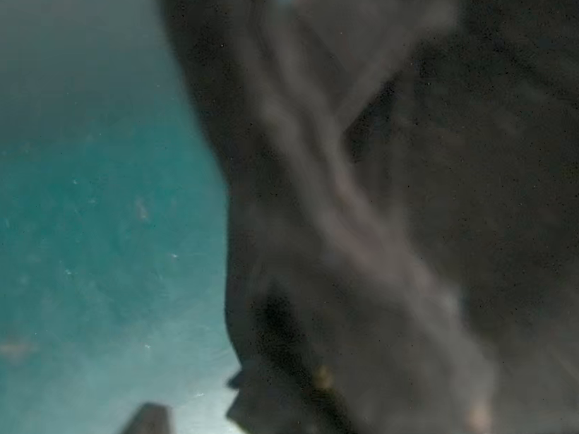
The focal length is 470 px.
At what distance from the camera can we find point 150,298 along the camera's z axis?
0.34 meters

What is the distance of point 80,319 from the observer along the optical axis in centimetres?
31.3

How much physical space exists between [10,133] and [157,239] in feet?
0.39

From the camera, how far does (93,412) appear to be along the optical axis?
30.7 cm

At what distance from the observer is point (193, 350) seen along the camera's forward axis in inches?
13.69

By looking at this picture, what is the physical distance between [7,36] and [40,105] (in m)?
0.05

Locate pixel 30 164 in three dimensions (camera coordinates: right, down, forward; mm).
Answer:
(-174, -34, 314)

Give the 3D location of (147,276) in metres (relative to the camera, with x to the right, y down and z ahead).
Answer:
(-0.101, 0.038, 0.340)

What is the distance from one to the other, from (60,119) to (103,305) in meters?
0.13

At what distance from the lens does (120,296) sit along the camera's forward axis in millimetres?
329

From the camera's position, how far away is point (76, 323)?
1.023ft

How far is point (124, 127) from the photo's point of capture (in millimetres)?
352

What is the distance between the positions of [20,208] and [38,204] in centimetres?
1.0

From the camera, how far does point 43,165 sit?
0.32 metres

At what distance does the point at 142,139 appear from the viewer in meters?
0.36

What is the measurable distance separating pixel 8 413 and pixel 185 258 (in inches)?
5.36

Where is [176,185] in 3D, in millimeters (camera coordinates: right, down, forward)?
(-88, -25, 366)
